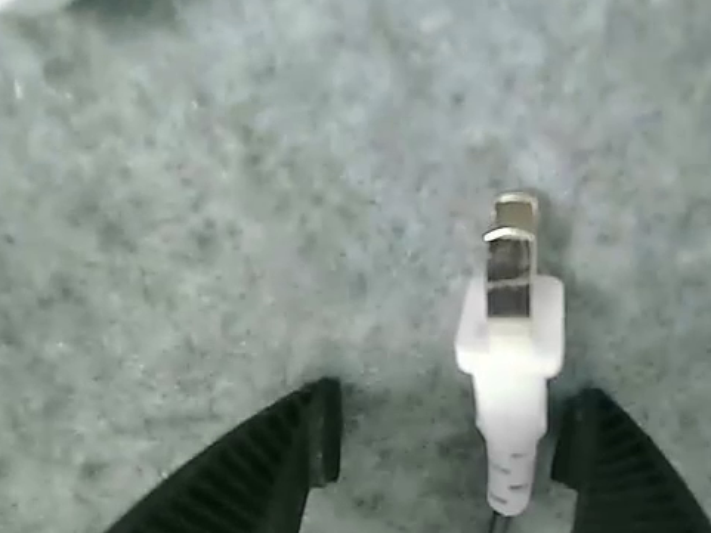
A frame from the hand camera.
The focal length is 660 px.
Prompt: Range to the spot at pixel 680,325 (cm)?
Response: About 11.1 centimetres.

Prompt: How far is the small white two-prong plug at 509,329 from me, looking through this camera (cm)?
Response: That's 9.7 centimetres.

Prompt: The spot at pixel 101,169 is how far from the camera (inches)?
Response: Maybe 4.1 inches.

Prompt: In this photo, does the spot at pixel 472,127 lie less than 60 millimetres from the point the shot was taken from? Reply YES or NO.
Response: NO

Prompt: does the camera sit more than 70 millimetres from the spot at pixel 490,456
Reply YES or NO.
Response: YES

